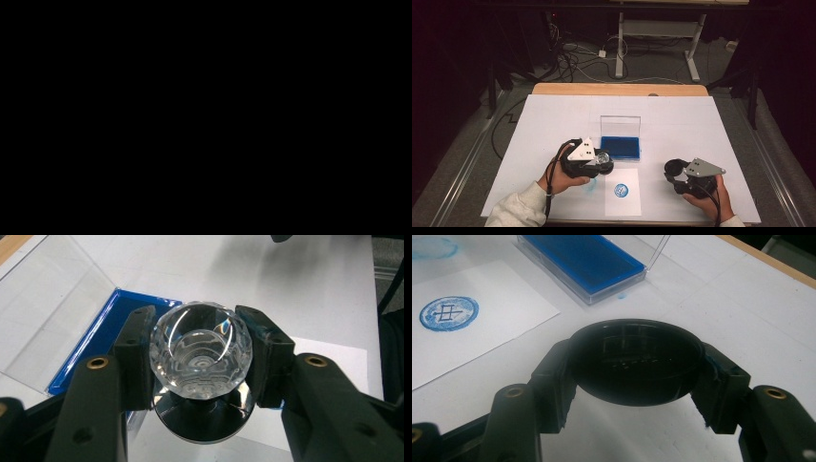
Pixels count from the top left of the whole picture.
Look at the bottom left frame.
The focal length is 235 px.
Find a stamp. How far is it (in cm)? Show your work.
Location: (200, 353)
Endpoints: (200, 302), (203, 442)
Size in pixels = √((203 − 200)² + (442 − 302)²) = 140 px
True size ≈ 6.1 cm
Depth = focal length × true size / size in pixels = 235 × 6.1 / 140 = 10.2 cm
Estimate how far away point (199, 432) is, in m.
0.10
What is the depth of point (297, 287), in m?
0.26
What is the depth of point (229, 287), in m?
0.27
